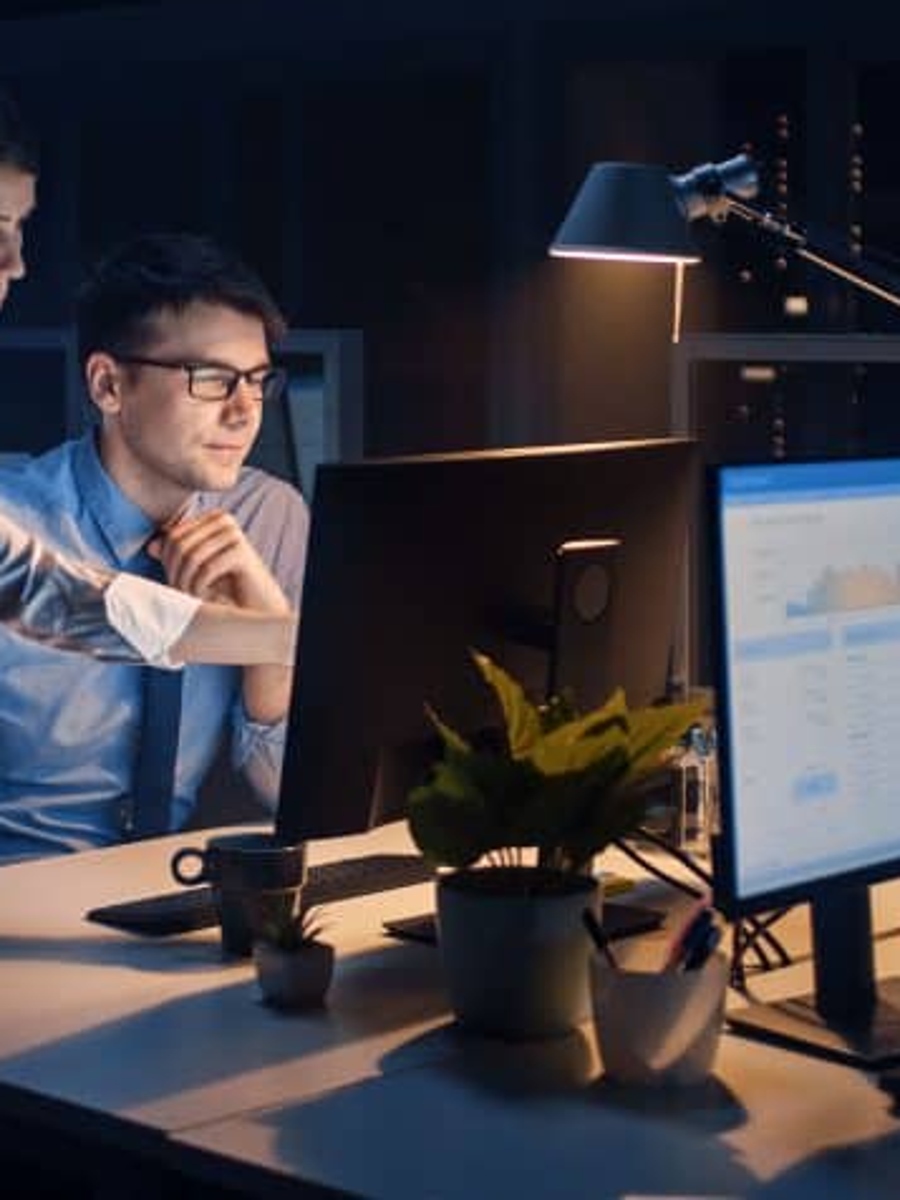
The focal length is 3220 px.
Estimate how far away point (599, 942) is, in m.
2.294
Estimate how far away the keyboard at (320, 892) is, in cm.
271.4
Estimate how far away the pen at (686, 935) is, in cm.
221.5
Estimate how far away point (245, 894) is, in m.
2.504
